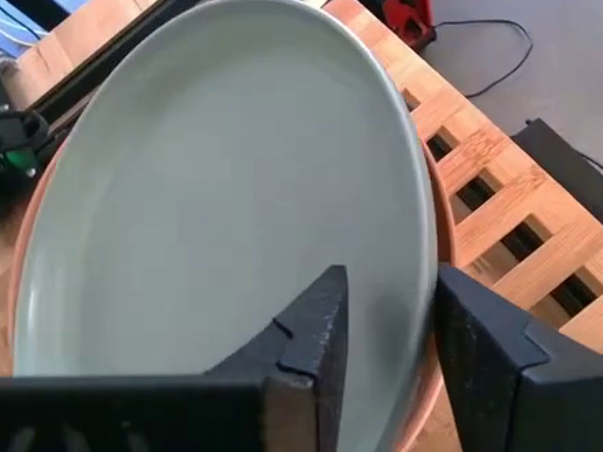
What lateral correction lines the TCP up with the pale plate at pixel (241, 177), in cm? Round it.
I'd say 5 cm to the left.
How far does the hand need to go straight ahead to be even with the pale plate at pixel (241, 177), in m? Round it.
0.07 m ahead.
